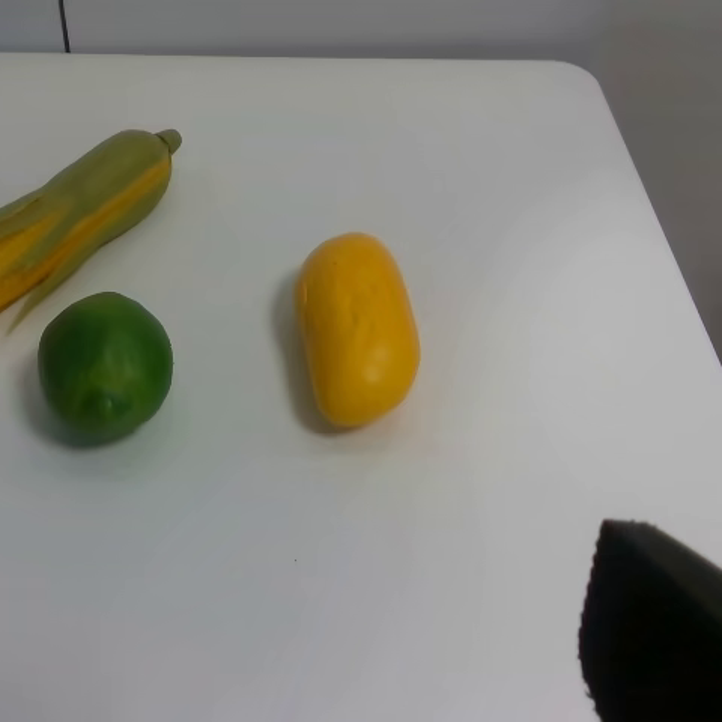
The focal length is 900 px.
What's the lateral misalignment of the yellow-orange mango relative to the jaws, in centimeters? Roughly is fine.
right 6cm
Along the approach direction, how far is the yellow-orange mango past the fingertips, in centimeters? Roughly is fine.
32cm
